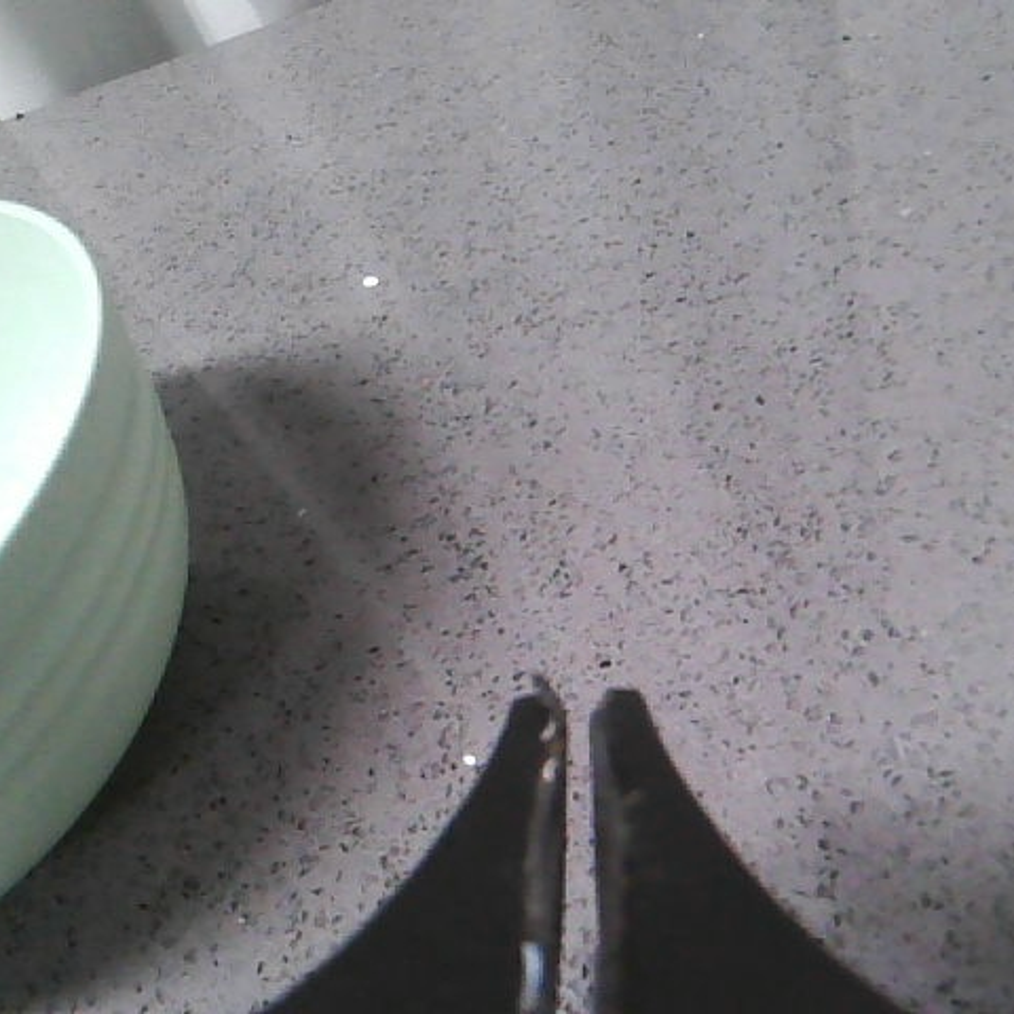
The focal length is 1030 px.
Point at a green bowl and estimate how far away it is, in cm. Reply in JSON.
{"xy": [32, 501], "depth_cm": 17.2}
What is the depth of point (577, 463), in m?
0.277
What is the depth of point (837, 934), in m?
0.186
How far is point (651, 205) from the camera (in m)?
0.344
